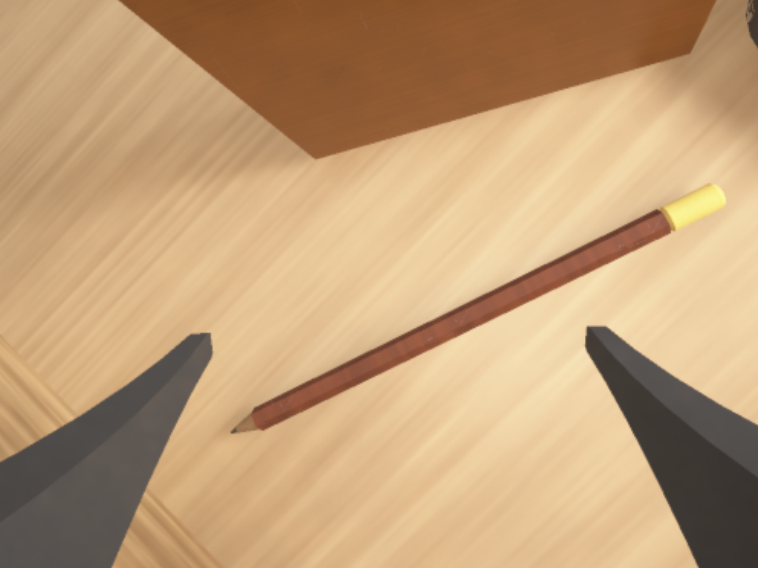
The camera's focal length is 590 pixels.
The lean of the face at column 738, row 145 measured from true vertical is 90 degrees.
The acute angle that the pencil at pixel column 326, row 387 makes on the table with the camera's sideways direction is 25 degrees.
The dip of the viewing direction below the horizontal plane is 73 degrees.
